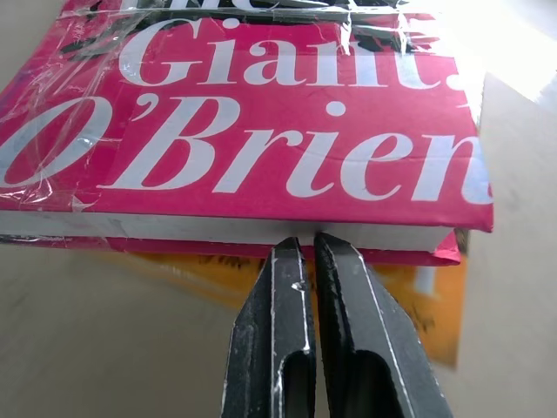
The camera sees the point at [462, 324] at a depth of 12.1 cm.
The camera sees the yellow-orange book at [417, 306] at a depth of 12.0 cm.
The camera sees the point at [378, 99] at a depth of 10.7 cm.
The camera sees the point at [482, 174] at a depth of 9.3 cm.
